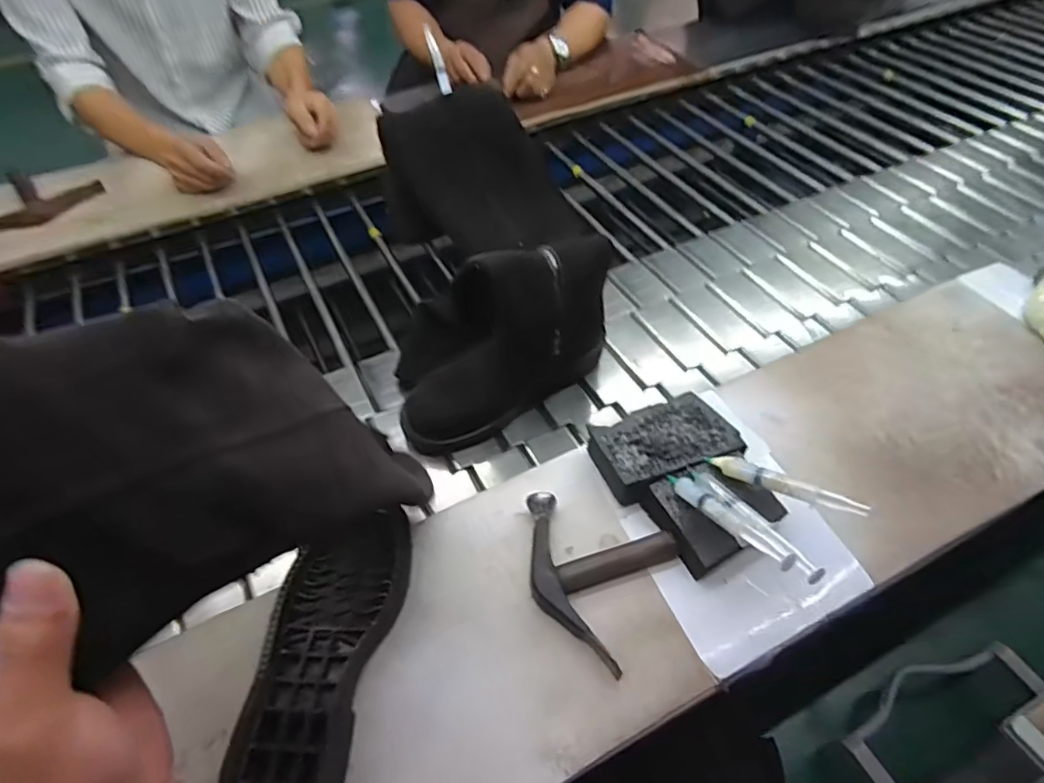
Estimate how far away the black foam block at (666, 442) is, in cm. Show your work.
Edges: (601, 476), (725, 418)
Physical size ≈ 13.4 cm
Size in pixels = √((725 - 601)² + (476 - 418)²) = 137 px
Focal length ≈ 590 px
Depth = focal length × physical size / size in pixels = 590 × 13.4 / 137 = 57.7 cm
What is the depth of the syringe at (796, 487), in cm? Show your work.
Edges: (710, 458), (870, 513)
Physical size ≈ 14.6 cm
Size in pixels = √((870 - 710)² + (513 - 458)²) = 169 px
Depth = focal length × physical size / size in pixels = 590 × 14.6 / 169 = 51.0 cm
